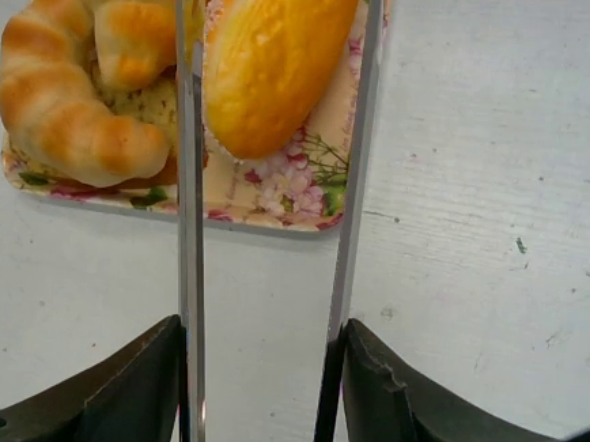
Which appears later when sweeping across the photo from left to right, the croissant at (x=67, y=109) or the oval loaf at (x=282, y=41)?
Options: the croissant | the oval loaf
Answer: the oval loaf
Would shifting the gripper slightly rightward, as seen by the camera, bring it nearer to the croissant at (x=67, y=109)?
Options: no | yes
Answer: no
